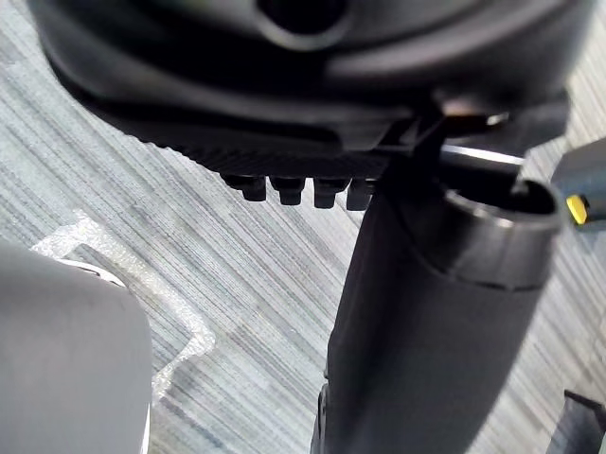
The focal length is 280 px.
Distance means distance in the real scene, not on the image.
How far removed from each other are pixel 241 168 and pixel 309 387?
66.7cm

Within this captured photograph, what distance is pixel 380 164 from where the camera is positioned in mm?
57

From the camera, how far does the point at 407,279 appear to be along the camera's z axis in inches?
1.83

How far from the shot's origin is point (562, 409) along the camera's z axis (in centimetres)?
104.2

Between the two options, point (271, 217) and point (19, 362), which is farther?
point (271, 217)

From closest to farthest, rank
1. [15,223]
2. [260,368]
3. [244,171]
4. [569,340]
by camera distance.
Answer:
[244,171]
[15,223]
[260,368]
[569,340]

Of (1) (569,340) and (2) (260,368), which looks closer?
(2) (260,368)

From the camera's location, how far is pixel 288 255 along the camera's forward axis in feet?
2.12

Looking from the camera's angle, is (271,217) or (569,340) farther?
(569,340)

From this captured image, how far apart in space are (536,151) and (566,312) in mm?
646

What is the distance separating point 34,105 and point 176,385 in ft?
1.80

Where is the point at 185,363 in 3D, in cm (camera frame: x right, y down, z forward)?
(-24.5, 23.1, 53.7)

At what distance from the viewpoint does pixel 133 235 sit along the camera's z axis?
51.4 centimetres

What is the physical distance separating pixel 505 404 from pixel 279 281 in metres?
0.86

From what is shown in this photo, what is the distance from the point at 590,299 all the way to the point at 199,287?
5.129 ft

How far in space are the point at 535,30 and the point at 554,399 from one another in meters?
1.44

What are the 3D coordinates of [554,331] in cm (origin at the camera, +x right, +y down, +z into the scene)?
(90.3, 33.7, 105.7)

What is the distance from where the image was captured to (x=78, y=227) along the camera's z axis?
0.48 m

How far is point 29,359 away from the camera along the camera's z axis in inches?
5.69

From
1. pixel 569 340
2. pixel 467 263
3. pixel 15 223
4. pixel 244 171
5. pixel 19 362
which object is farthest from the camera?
pixel 569 340

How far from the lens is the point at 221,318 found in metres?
0.57

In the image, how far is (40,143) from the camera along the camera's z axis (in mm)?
470

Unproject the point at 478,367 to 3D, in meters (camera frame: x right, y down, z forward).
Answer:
(0.027, 0.021, 0.047)
